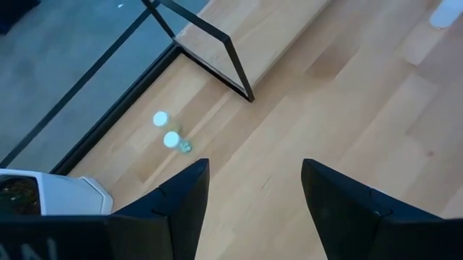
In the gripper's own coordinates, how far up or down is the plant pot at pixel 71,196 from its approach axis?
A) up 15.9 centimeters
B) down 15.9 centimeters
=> B
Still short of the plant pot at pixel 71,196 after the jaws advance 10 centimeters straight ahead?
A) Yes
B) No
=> A
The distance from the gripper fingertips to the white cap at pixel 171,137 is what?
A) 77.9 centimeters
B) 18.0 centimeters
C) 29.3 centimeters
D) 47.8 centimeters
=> C
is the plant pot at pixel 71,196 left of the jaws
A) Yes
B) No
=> A
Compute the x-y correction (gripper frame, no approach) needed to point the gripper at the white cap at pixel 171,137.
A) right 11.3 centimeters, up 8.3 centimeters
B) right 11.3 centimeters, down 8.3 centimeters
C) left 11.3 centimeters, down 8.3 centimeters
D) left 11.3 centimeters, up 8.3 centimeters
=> C
